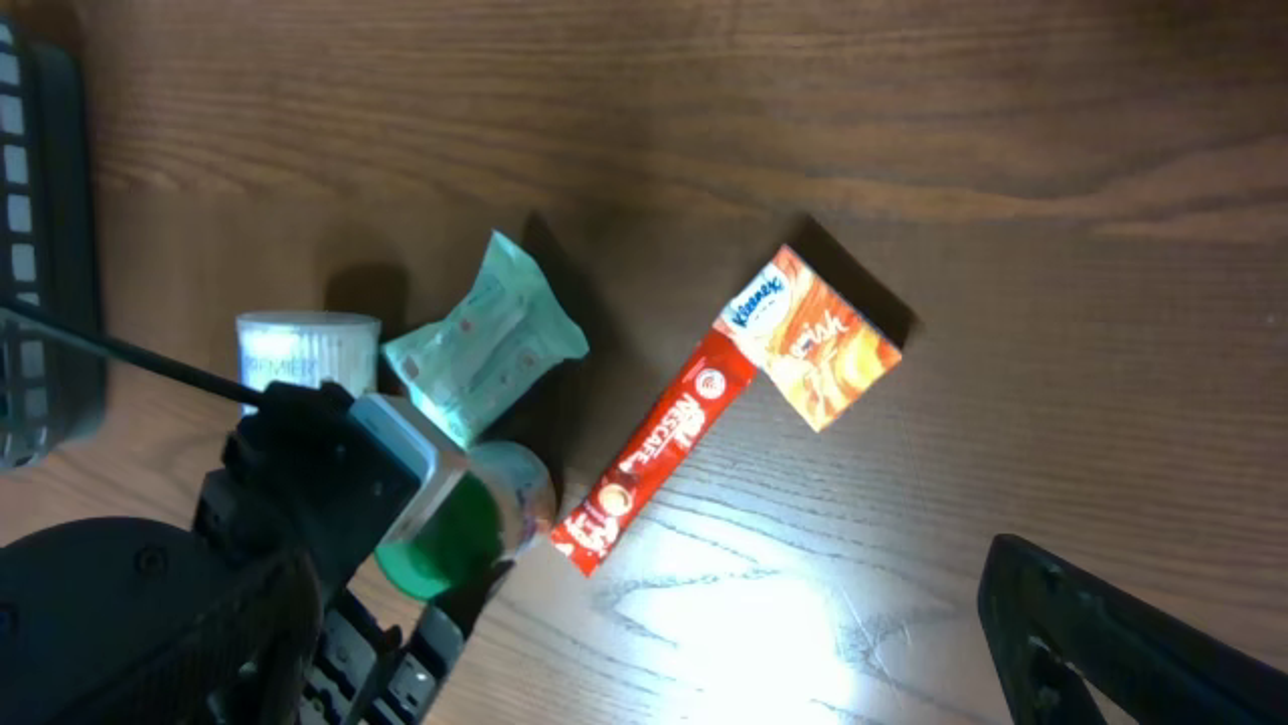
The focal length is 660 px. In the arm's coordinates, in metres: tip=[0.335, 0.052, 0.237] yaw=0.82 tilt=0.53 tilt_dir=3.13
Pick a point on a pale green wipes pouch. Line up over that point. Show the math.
Pale green wipes pouch: pixel (471, 361)
Spot straight below the gripper: (815, 417)
Error right in the picture ≈ -0.186 m
Error up in the picture ≈ 0.021 m
Picture right, in the arm's axes = (cos(yaw), sin(yaw)) = (cos(0.82), sin(0.82)) = (0.682, 0.731)
Picture up, in the arm's axes = (-sin(yaw), cos(yaw)) = (-0.731, 0.682)
Move = error right * picture right + error up * picture up = -0.186 * (0.682, 0.731) + 0.021 * (-0.731, 0.682) = (-0.142, -0.122) m
New position = tip + move = (0.335, 0.052) + (-0.142, -0.122) = (0.193, -0.070) m
Length of the move = sqrt((-0.142)^2 + (-0.122)^2) = 0.187 m
Lined up to begin with (within 0.02 m)? 0.187 >= 0.02, so no
